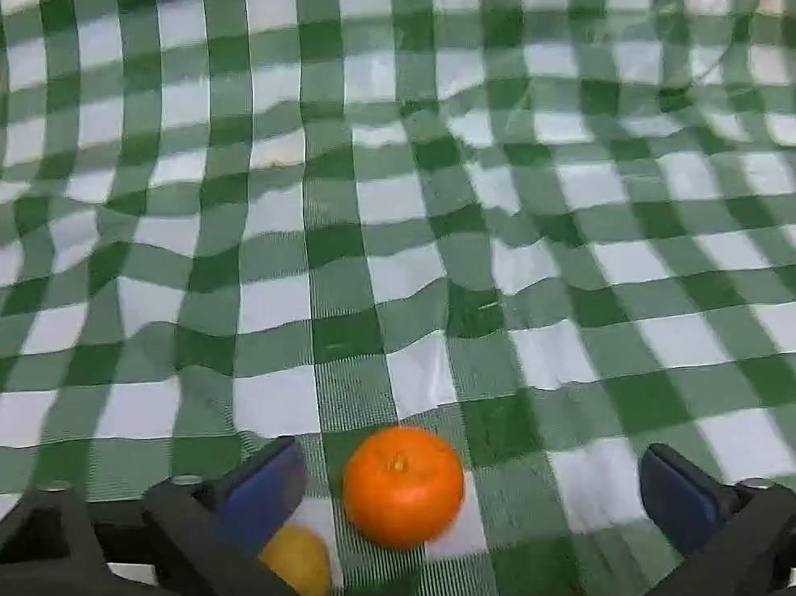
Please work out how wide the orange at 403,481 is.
To fit around the orange at 403,481, the fingers should spread 36 millimetres.

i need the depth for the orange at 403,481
The range from the camera to the orange at 403,481 is 167 millimetres.

